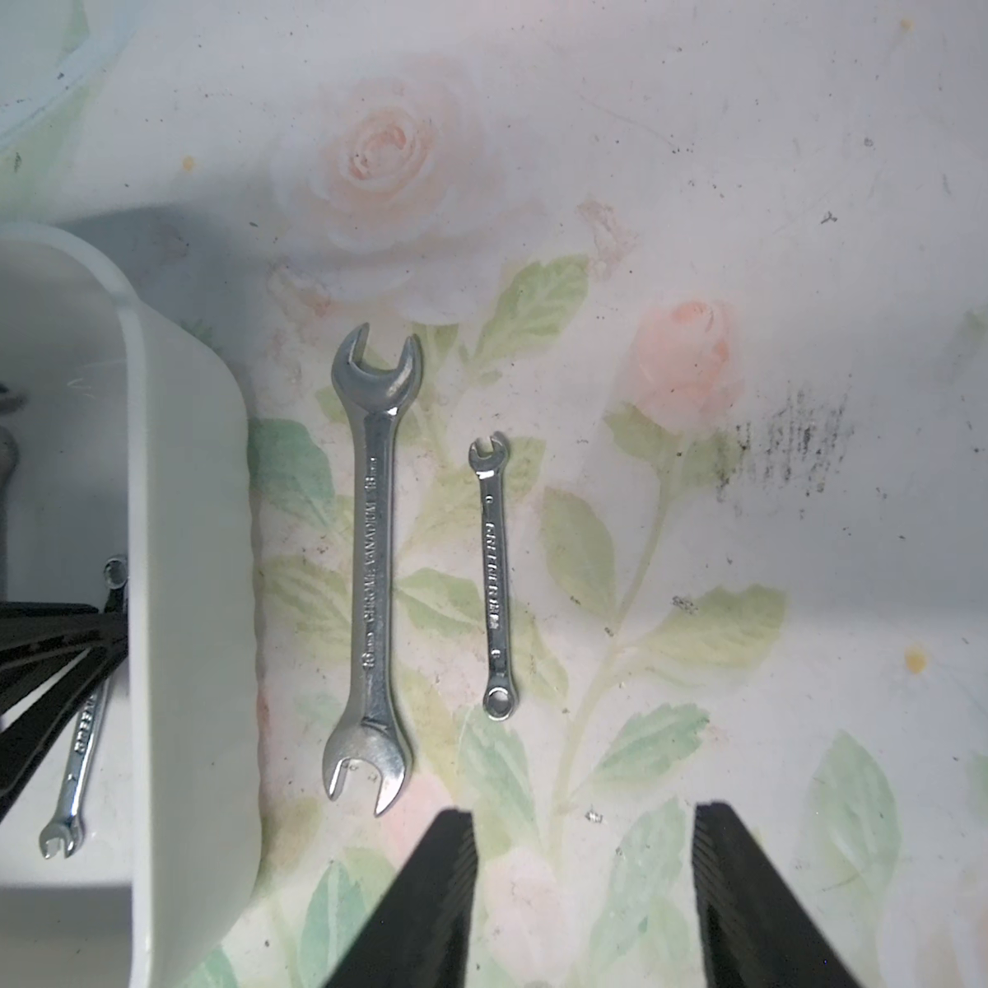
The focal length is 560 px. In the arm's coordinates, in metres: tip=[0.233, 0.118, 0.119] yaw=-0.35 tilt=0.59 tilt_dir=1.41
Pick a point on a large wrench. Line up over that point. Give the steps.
Large wrench: pixel (377, 393)
Where the gripper would land: (606, 692)
Error right in the picture: about -0.090 m
Error up in the picture: about 0.107 m
Picture right, in the arm's axes = (cos(yaw), sin(yaw)) = (cos(-0.35), sin(-0.35)) = (0.939, -0.343)
Picture up, in the arm's axes = (-sin(yaw), cos(yaw)) = (0.343, 0.939)
Move = error right * picture right + error up * picture up = -0.090 * (0.939, -0.343) + 0.107 * (0.343, 0.939) = (-0.048, 0.131) m
Goal = tip + move = (0.233, 0.118) + (-0.048, 0.131) = (0.185, 0.249) m
Distance to move = sqrt((-0.048)^2 + 0.131^2) = 0.140 m
Lined up already (within 0.02 m)? 0.140 >= 0.02, so no
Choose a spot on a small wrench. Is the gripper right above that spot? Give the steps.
Small wrench: pixel (487, 464)
Where the gripper would land: (606, 692)
Error right in the picture: about -0.046 m
Error up in the picture: about 0.080 m
Picture right, in the arm's axes = (cos(yaw), sin(yaw)) = (cos(-0.35), sin(-0.35)) = (0.939, -0.343)
Picture up, in the arm's axes = (-sin(yaw), cos(yaw)) = (0.343, 0.939)
Move = error right * picture right + error up * picture up = -0.046 * (0.939, -0.343) + 0.080 * (0.343, 0.939) = (-0.016, 0.091) m
Goal = tip + move = (0.233, 0.118) + (-0.016, 0.091) = (0.217, 0.209) m
Distance to move = sqrt((-0.016)^2 + 0.091^2) = 0.092 m
Lined up (within 0.02 m)? 0.092 >= 0.02, so no
